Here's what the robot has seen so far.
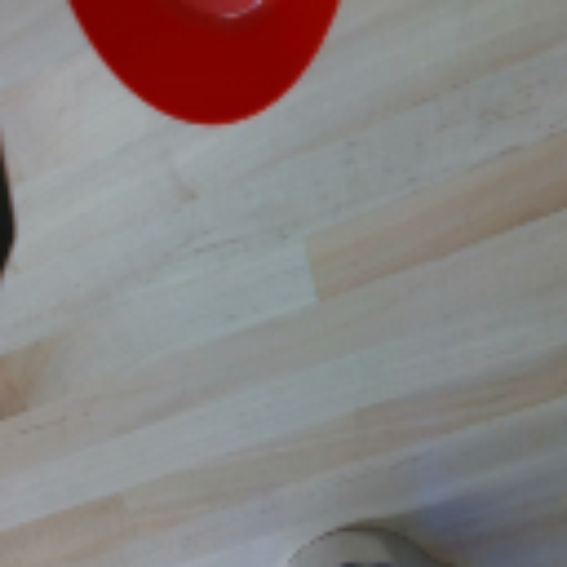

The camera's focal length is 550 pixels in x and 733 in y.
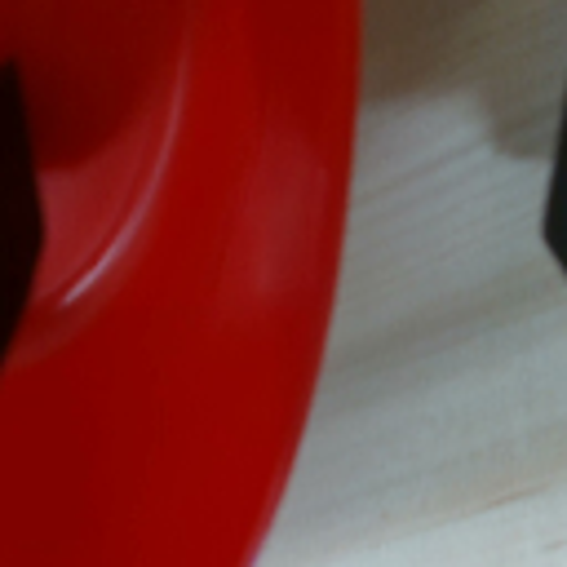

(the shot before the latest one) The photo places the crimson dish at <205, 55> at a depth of 9.7 inches.
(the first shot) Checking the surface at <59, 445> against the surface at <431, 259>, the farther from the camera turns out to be the surface at <59, 445>.
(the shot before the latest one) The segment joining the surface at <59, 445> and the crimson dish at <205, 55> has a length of 9.1 inches.
